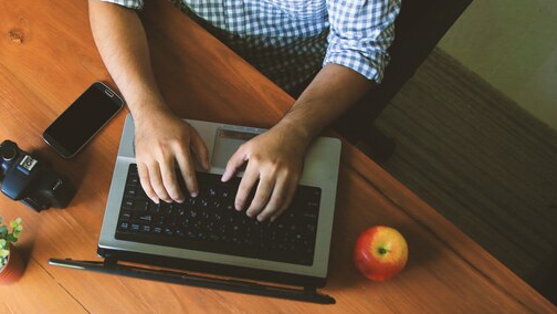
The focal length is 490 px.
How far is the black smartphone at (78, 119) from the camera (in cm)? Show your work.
Edge pixels: (53, 149), (114, 89)
Physical span parallel to the image plane: about 16.5 cm
Apparent span = sqrt((114 - 53)^2 + (149 - 89)^2) = 86 px
Depth = focal length * physical span / apparent span = 490 * 16.5 / 86 = 94.0 cm
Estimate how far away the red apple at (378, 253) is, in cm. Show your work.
Edge pixels: (381, 225), (381, 281)
Physical span parallel to the image plane: about 9.1 cm
Apparent span = 281 - 225 = 56 px
Depth = focal length * physical span / apparent span = 490 * 9.1 / 56 = 79.6 cm
